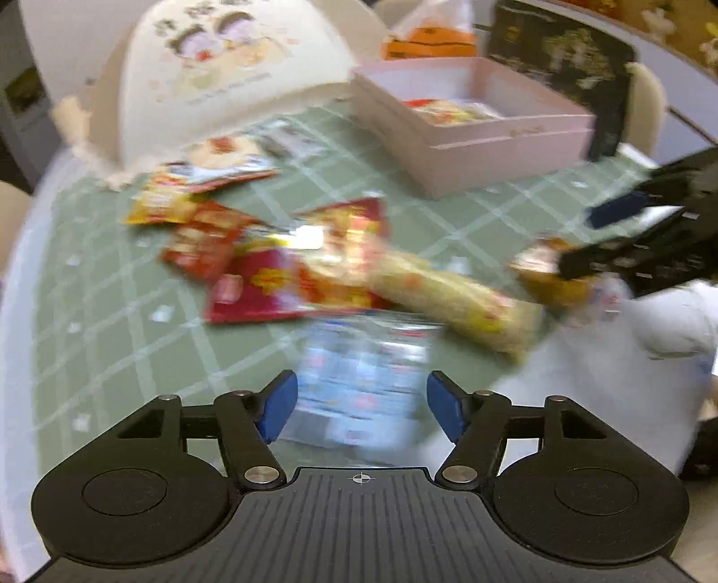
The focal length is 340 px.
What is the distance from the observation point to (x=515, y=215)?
254mm

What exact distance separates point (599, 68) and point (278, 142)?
1.290ft

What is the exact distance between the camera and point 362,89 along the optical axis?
0.317 metres

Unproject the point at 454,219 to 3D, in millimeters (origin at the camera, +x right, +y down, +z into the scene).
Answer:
(75, -61, 253)

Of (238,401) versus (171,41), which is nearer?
(238,401)

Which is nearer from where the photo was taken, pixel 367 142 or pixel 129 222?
pixel 129 222

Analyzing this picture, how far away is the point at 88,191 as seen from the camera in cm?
36.6

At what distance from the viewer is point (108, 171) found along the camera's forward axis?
0.381 m

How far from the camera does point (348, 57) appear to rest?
1.264 ft

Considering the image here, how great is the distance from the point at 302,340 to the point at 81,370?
0.618 ft

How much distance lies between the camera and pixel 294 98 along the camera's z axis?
39.4cm

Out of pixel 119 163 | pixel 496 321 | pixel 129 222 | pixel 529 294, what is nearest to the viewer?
pixel 496 321

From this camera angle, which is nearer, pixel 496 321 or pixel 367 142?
pixel 496 321

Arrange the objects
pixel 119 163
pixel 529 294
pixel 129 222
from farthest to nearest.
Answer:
pixel 119 163
pixel 129 222
pixel 529 294

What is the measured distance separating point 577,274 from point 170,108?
0.489 meters

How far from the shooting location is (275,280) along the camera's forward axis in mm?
215

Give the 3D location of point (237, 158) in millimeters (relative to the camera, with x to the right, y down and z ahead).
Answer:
(-121, -137, 298)

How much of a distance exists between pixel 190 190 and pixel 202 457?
0.771 feet

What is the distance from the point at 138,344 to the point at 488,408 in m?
0.230

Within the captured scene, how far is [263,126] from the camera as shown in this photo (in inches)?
15.07

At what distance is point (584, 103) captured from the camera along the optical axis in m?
0.279

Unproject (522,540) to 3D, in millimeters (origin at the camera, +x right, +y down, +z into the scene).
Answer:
(27, 41, 40)

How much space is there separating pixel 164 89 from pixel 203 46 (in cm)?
8.0
